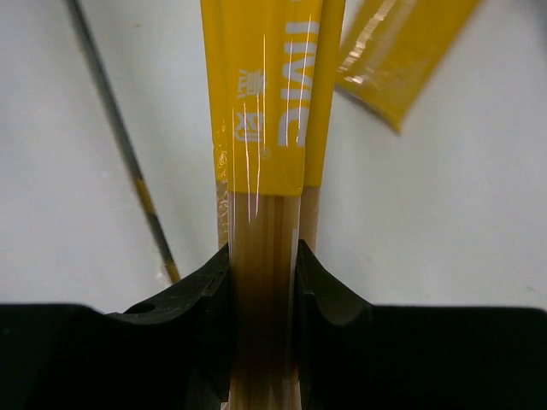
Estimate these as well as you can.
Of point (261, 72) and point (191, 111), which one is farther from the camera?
point (191, 111)
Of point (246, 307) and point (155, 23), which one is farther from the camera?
point (155, 23)
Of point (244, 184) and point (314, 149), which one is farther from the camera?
point (314, 149)
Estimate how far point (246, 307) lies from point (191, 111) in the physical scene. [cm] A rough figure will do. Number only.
25
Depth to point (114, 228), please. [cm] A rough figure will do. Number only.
35
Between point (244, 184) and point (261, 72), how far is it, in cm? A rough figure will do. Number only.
4
